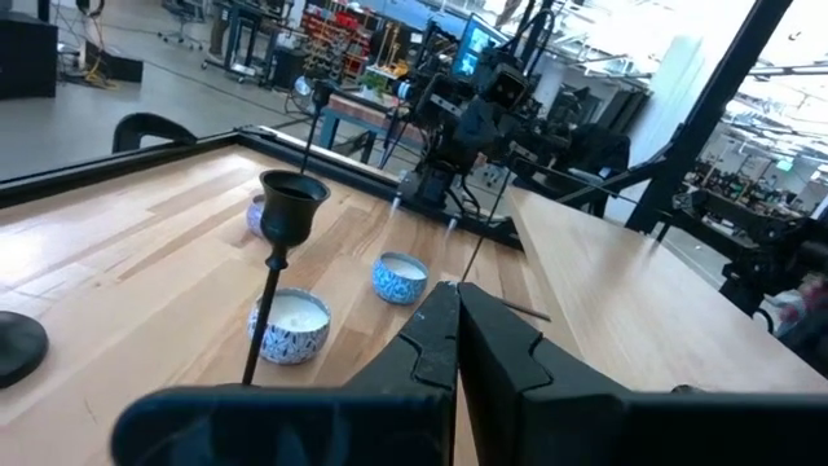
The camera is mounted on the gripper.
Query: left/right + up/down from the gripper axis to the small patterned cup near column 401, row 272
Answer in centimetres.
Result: Left: 3cm, down: 15cm
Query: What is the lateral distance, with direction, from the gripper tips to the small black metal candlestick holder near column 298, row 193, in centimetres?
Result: Left: 7cm
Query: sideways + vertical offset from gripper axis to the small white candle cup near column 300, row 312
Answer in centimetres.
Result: Left: 11cm, down: 12cm
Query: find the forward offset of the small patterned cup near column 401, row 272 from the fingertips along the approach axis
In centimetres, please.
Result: 34cm
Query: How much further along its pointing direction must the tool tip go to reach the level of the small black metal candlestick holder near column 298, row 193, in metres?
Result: 0.10m
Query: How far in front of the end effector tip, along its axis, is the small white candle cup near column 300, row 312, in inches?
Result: 8in
